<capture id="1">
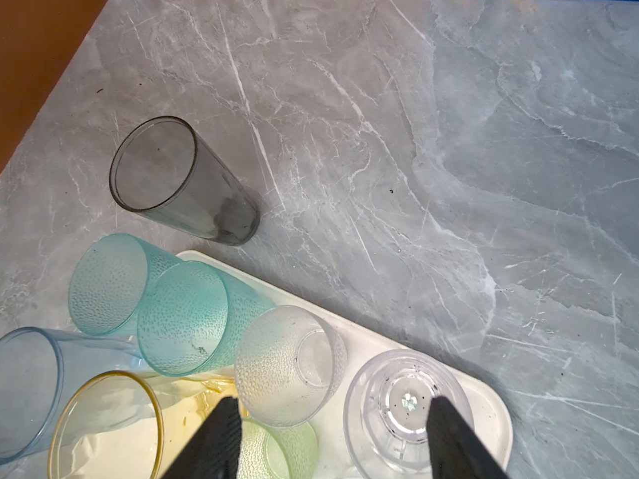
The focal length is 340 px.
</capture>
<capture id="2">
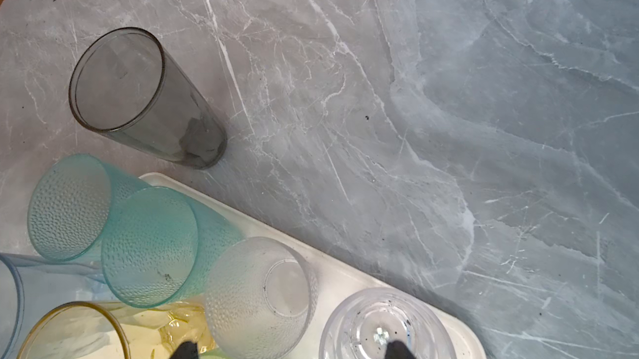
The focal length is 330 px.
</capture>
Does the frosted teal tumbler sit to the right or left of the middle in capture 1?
left
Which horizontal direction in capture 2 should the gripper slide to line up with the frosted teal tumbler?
left
